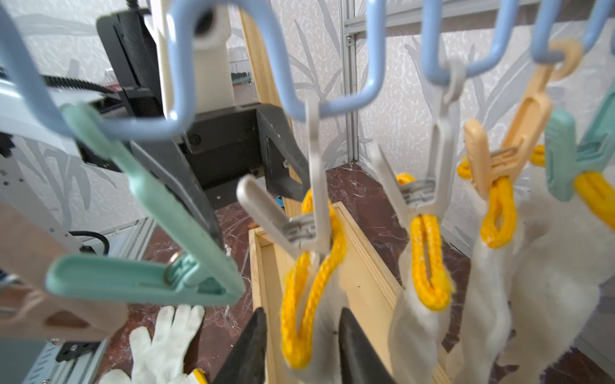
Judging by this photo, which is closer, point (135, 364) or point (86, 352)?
point (135, 364)

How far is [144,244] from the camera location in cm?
63.3

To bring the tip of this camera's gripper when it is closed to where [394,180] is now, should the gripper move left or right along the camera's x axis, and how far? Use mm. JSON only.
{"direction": "right", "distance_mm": 43}

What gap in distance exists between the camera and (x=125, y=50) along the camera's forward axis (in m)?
0.184

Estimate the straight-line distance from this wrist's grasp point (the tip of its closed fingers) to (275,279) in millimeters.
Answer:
381

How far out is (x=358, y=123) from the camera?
0.751 meters

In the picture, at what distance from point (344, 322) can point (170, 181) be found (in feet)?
0.338

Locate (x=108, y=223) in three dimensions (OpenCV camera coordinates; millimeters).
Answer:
(-638, 94, 719)

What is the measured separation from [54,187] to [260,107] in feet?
2.728

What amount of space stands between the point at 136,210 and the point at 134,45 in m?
0.707

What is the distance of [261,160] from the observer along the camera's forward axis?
18.9 centimetres

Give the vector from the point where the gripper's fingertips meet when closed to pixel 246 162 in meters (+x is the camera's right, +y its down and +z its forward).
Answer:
(-0.046, -0.075, 0.088)

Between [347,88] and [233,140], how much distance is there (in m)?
0.643

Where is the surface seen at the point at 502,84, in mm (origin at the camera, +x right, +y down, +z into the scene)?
(301, -151, 322)

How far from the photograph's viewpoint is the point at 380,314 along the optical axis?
36.1cm

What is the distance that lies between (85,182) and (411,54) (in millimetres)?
933

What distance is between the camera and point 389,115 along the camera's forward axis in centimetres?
58.6

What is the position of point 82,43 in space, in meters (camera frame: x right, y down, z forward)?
(-0.514, -0.330, 0.509)

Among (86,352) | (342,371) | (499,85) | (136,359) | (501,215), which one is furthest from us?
(86,352)

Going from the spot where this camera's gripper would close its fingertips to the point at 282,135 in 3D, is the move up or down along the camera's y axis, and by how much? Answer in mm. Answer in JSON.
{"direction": "up", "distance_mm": 88}

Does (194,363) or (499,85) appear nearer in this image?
(499,85)

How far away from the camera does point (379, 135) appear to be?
0.657 m

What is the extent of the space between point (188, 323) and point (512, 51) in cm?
66.1

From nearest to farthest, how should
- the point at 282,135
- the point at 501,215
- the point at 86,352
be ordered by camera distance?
the point at 501,215 → the point at 282,135 → the point at 86,352

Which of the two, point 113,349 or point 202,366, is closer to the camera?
point 202,366

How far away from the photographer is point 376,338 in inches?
13.17

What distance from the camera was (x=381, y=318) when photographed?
356 millimetres
